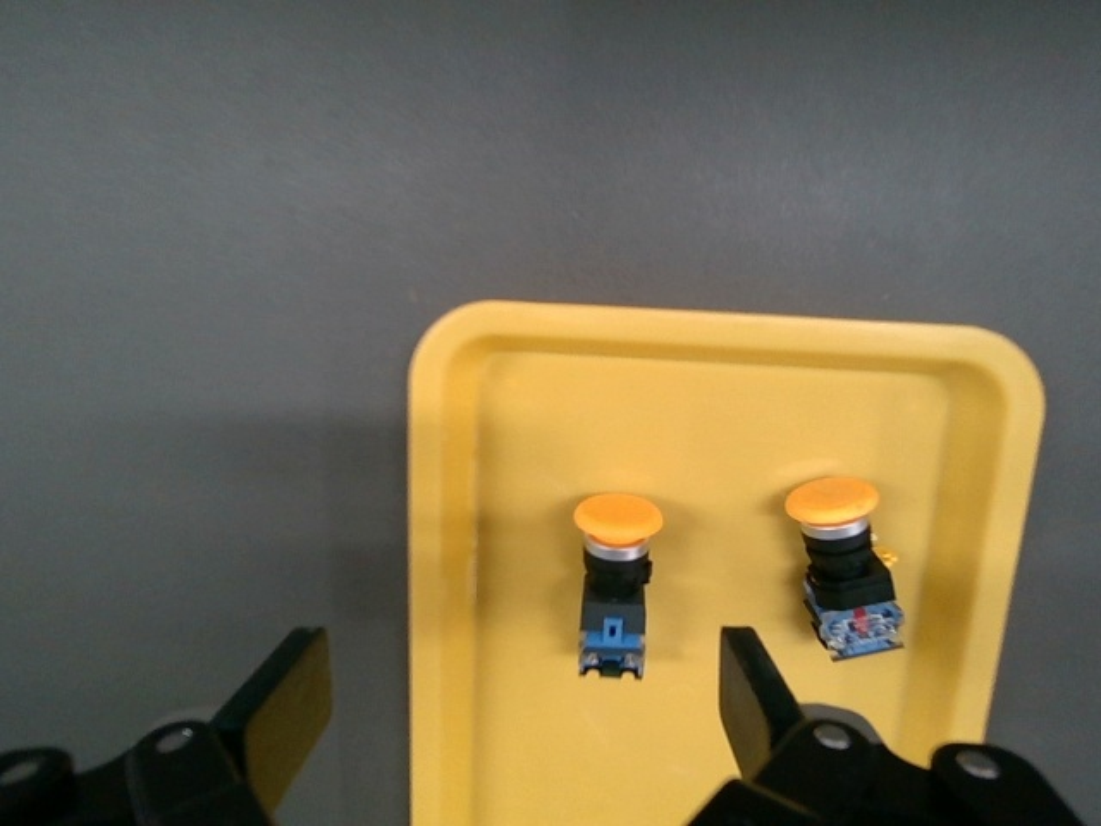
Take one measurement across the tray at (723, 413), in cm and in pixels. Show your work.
Actual span ~ 26.9 cm
Edges: (408, 563), (1017, 563)
Span in pixels = 1017 - 408 = 609 px
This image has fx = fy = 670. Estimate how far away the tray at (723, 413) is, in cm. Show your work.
Distance from the camera = focal length * actual span / span in pixels = 670 * 26.9 / 609 = 29.6 cm
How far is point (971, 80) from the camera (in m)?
0.28
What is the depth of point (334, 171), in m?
0.31
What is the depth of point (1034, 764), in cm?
33.3
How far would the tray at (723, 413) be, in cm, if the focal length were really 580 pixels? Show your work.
Distance from the camera = focal length * actual span / span in pixels = 580 * 26.9 / 609 = 25.6 cm
